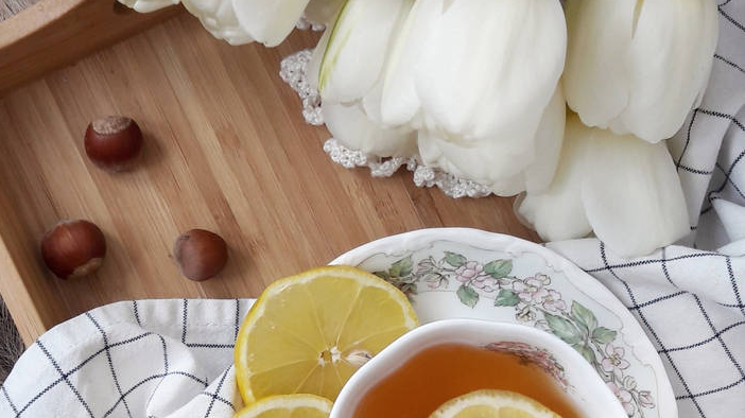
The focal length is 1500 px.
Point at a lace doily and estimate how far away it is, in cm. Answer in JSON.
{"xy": [359, 157], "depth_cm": 50.6}
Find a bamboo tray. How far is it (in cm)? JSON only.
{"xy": [177, 173], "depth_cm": 51.8}
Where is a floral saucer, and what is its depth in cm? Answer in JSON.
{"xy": [622, 367], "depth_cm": 48.2}
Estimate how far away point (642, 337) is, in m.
0.478
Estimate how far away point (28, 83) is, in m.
0.521
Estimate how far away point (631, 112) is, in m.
0.436
